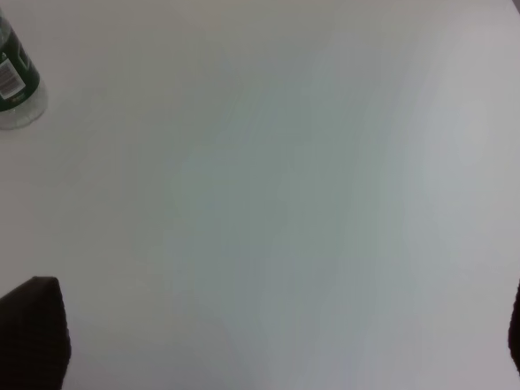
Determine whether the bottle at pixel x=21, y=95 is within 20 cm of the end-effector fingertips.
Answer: No
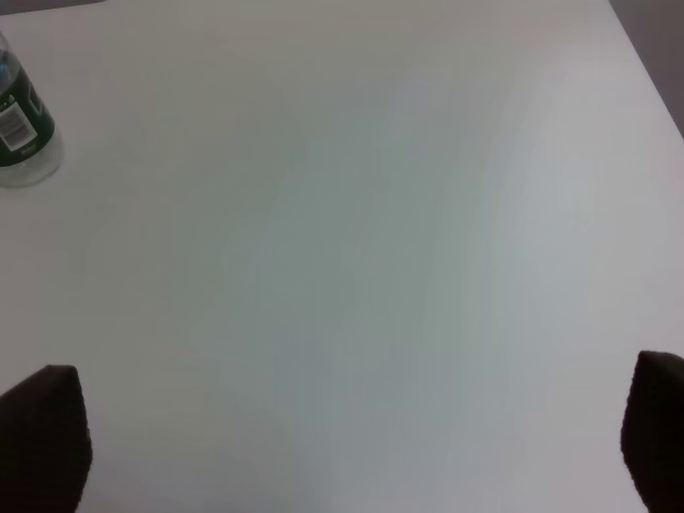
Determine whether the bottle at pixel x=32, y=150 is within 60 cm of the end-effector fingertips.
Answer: Yes
